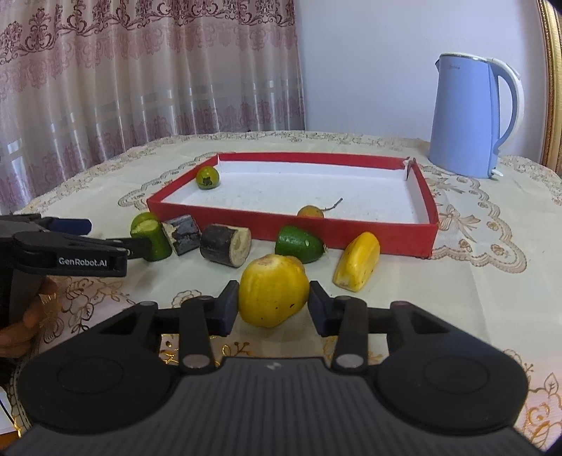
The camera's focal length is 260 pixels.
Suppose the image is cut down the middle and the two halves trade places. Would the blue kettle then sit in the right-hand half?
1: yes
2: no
2
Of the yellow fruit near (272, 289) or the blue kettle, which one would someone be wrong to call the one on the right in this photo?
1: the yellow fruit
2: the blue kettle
1
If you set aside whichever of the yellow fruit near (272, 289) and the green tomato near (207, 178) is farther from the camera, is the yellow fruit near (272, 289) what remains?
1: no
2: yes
2
